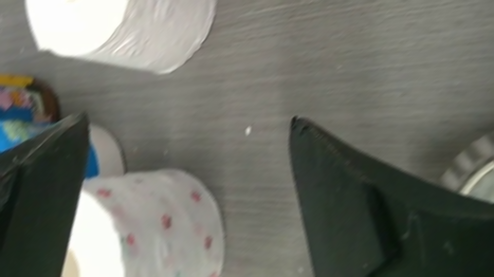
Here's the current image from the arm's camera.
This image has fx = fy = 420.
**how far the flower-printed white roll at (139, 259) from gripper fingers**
Approximately 4.9 in.

